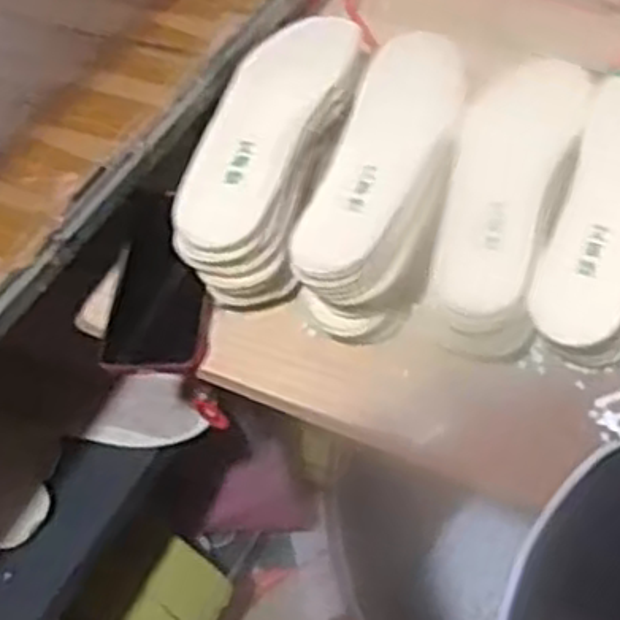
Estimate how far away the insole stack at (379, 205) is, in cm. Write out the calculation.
Opposite edges: (451, 42), (322, 330)
Actual size: about 23.7 cm
Apparent size = sqrt((451 - 322)^2 + (330 - 42)^2) = 316 px
Focal length: about 980 px
Distance from the camera = focal length * actual size / apparent size = 980 * 23.7 / 316 = 73.5 cm
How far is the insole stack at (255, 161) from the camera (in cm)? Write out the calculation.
Opposite edges: (312, 16), (226, 305)
Actual size: about 23.2 cm
Apparent size = sqrt((312 - 226)^2 + (305 - 16)^2) = 302 px
Distance from the camera = focal length * actual size / apparent size = 980 * 23.2 / 302 = 75.3 cm
